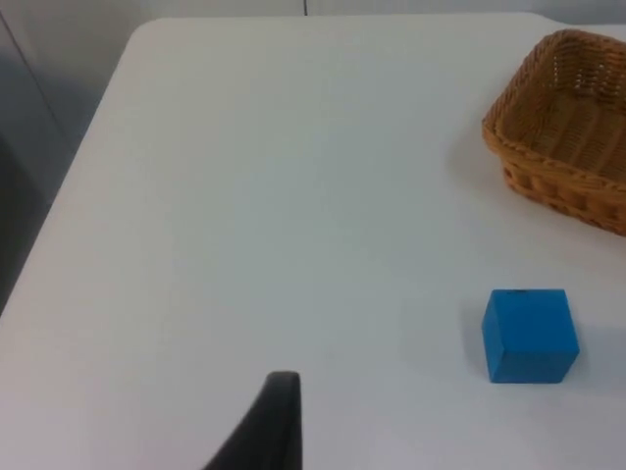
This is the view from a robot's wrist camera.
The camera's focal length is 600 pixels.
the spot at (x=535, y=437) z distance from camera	0.406 metres
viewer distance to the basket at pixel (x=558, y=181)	0.472 metres
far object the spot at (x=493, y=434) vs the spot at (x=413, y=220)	the spot at (x=413, y=220)
